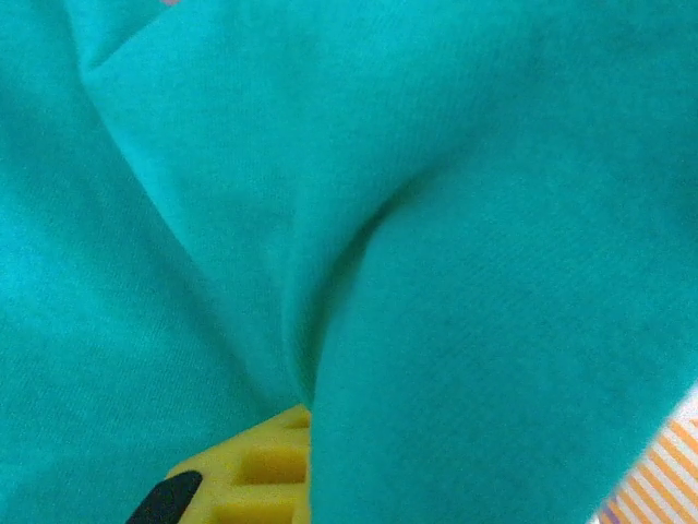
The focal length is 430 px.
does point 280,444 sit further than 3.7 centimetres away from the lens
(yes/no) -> yes
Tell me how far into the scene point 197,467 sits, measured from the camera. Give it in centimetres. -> around 6.6 centimetres
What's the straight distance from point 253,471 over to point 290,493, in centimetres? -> around 1.4 centimetres
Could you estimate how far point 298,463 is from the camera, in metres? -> around 0.072 metres
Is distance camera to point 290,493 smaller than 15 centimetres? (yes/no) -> yes
